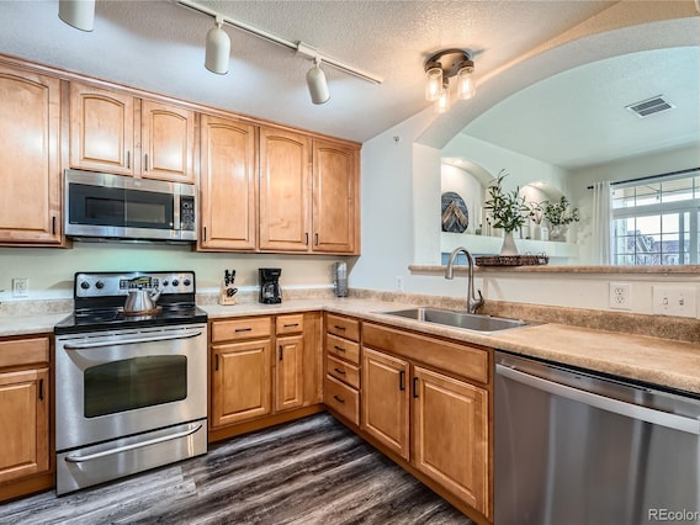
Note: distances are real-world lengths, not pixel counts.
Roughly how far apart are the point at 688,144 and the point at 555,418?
5.10 meters

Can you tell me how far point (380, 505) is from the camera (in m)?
1.67

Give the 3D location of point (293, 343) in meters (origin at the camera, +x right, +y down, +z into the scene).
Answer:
(-0.43, 0.61, 2.47)

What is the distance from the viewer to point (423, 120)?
100.0 inches

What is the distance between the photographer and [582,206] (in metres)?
5.33

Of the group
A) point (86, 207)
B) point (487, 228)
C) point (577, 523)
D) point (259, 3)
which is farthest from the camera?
point (487, 228)

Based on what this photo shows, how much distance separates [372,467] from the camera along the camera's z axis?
6.49 ft

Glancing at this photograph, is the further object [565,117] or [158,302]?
[565,117]

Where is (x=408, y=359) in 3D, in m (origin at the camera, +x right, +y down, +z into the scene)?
(0.32, 0.54, 1.85)

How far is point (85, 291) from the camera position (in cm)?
209

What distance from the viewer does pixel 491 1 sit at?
4.85ft

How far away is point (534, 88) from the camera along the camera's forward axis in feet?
8.86

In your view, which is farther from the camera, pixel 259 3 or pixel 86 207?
pixel 86 207

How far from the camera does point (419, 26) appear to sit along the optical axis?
5.29 ft

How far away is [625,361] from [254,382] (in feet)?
6.68

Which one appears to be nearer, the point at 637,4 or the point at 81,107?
the point at 637,4

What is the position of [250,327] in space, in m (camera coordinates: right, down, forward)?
(-0.70, 0.46, 2.28)

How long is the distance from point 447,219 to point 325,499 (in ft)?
9.36

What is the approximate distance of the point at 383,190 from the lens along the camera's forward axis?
9.67ft

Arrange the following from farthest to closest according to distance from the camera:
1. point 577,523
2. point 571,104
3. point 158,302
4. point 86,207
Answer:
point 571,104
point 158,302
point 86,207
point 577,523

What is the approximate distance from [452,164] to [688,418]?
3.35 m

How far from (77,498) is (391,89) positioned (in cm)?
296

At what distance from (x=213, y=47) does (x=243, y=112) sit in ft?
3.58
